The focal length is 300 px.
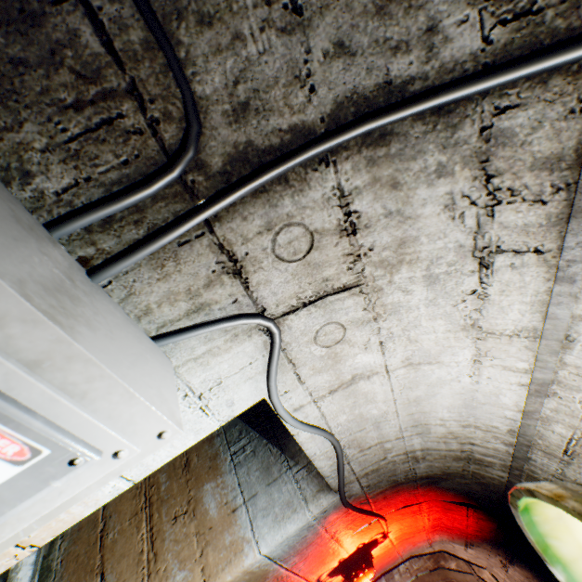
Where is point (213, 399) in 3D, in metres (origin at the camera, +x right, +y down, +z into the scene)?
(-0.26, 0.37, 1.00)

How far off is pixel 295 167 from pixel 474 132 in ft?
1.27

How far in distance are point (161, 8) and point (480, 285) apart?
980mm

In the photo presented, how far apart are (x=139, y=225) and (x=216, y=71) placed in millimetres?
355

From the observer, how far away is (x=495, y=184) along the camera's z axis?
26.7 inches

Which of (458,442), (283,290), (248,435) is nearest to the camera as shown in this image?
(283,290)

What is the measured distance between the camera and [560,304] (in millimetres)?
791

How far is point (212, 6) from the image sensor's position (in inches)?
20.4

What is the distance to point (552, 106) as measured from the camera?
552 millimetres

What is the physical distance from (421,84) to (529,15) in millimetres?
175

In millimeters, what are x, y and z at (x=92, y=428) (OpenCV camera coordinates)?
(-344, 237, 518)

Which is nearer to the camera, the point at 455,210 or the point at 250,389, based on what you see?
the point at 455,210

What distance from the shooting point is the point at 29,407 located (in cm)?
45

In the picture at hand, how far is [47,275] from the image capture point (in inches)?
19.1

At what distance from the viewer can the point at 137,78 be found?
1.79 ft

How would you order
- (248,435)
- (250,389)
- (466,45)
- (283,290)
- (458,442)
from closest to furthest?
(466,45) < (283,290) < (250,389) < (458,442) < (248,435)

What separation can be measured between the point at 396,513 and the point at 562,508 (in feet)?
6.87

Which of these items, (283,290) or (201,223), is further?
(283,290)

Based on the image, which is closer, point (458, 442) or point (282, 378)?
point (282, 378)

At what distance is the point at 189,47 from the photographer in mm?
541

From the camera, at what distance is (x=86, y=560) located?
6.44 feet

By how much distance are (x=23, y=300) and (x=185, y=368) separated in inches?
21.7

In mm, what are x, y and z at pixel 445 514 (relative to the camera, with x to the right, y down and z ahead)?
(1193, 1731, 2310)
